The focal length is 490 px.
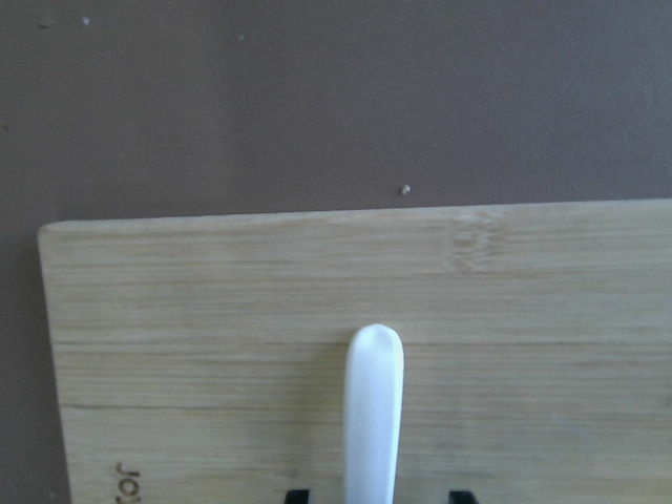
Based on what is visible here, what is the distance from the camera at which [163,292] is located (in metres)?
0.160

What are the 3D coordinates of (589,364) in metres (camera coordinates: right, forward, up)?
(0.077, 0.147, -0.035)

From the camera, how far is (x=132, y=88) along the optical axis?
0.558ft

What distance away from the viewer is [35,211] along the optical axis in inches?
7.11

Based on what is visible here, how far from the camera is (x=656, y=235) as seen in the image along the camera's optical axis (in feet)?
0.462

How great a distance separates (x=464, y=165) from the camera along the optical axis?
0.160 meters

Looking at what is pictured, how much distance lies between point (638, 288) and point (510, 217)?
43 mm

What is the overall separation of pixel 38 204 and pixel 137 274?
0.181 ft

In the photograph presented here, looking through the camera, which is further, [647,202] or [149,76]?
[149,76]

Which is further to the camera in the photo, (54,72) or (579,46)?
(54,72)

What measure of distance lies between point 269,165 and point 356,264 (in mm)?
48

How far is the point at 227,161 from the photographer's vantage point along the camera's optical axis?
170 millimetres

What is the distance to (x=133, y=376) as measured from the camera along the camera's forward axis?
165 mm

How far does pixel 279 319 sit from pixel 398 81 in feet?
0.285

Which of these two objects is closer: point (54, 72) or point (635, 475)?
point (635, 475)

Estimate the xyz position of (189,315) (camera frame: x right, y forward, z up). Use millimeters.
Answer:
(-49, 160, -21)

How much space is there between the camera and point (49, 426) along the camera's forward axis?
19.3cm

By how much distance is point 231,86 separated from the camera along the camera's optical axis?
16.6cm

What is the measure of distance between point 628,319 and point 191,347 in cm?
13.7

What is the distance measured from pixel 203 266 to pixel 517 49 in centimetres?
12.2

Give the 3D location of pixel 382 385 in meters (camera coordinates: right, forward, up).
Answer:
(0.013, 0.142, -0.040)
